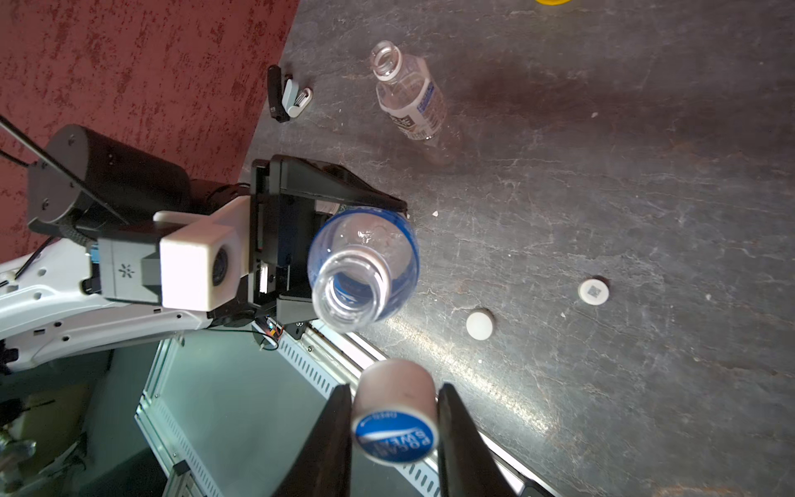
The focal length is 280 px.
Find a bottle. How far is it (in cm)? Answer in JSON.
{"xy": [362, 264], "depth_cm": 13.8}
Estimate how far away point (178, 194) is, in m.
0.207
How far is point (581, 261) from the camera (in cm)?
35.8
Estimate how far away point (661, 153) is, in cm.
33.1
